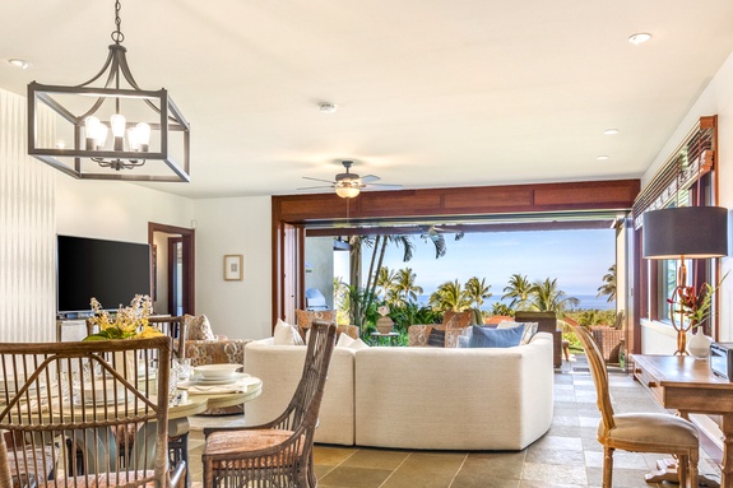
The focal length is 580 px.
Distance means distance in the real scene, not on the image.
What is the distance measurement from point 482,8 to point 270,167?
438 centimetres

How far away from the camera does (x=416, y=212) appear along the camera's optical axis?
8327mm

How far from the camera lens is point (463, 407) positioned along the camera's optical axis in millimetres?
4005

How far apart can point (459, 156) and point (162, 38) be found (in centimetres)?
352

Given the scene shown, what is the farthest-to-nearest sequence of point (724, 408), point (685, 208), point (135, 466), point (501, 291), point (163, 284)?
point (501, 291) → point (163, 284) → point (685, 208) → point (724, 408) → point (135, 466)

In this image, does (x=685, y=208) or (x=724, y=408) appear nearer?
(x=724, y=408)

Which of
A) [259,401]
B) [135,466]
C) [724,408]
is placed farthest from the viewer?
[259,401]

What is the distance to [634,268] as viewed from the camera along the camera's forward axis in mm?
7381

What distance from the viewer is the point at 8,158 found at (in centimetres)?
466

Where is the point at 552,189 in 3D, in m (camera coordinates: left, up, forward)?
(-2.52, 0.73, 7.73)

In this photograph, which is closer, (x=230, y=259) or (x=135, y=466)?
(x=135, y=466)

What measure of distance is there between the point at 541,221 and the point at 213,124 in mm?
5256

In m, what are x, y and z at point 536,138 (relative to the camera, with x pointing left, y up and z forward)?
(-1.64, 1.01, 5.58)

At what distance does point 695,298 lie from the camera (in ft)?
11.4

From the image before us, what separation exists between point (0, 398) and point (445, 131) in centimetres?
416

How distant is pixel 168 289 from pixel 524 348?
6386 mm

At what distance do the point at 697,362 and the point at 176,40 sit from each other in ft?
11.4

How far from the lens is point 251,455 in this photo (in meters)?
2.39

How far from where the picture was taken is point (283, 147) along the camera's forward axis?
6136 millimetres

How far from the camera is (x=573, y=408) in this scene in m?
5.46

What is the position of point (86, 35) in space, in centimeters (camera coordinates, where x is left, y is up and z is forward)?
(159, 118, 356)

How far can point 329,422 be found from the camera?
4306mm

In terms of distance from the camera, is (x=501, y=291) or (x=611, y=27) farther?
(x=501, y=291)
